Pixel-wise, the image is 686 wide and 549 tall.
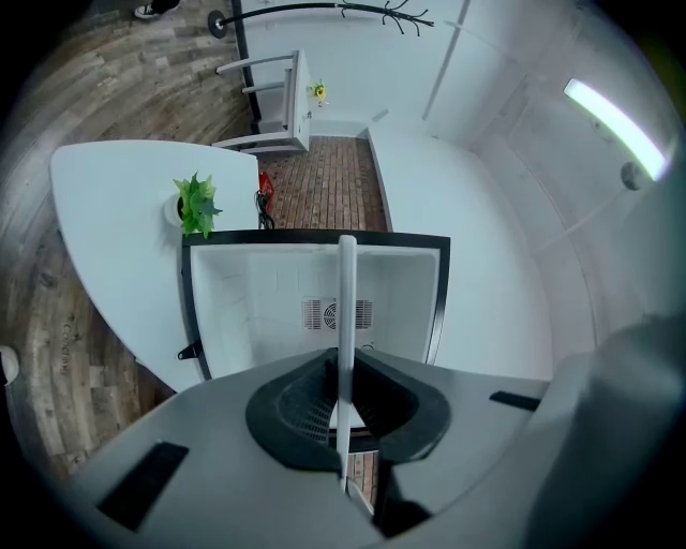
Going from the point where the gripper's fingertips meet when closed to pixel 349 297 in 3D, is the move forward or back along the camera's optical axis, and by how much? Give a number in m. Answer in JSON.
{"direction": "back", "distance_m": 0.020}

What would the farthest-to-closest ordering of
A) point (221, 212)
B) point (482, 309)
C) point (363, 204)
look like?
point (363, 204), point (482, 309), point (221, 212)

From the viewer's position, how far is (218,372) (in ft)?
0.818

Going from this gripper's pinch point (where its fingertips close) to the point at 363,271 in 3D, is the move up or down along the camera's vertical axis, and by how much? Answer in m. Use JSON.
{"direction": "up", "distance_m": 0.054}

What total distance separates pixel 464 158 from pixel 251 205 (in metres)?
2.529

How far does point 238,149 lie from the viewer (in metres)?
1.294

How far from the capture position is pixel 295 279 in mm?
436

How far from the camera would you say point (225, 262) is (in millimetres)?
304

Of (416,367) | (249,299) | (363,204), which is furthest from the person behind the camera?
(363,204)

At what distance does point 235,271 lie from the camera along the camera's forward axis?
344 millimetres

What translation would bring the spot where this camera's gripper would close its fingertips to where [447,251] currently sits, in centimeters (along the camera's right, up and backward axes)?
(16.7, 8.8, -13.0)

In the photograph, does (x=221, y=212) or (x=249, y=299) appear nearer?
(x=221, y=212)

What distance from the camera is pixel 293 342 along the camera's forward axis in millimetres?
454

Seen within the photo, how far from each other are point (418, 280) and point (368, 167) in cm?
159.2

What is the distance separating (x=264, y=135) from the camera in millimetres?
962

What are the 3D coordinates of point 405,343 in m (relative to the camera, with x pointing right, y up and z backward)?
(0.139, -0.157, -0.324)

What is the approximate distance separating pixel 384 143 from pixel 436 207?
969 mm

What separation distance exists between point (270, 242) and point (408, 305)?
0.943ft

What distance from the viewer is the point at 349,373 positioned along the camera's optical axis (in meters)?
0.092

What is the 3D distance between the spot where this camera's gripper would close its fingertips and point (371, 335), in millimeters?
392

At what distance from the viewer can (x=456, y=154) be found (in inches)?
60.85

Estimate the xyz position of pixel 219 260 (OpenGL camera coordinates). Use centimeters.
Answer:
(-25.0, 2.5, -28.3)

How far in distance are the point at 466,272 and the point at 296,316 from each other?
1117 mm

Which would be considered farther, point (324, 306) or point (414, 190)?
point (414, 190)

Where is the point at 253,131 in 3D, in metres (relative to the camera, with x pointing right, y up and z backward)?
(-1.096, 1.745, -1.472)

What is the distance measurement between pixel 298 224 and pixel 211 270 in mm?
930

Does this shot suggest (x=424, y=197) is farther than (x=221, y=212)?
Yes
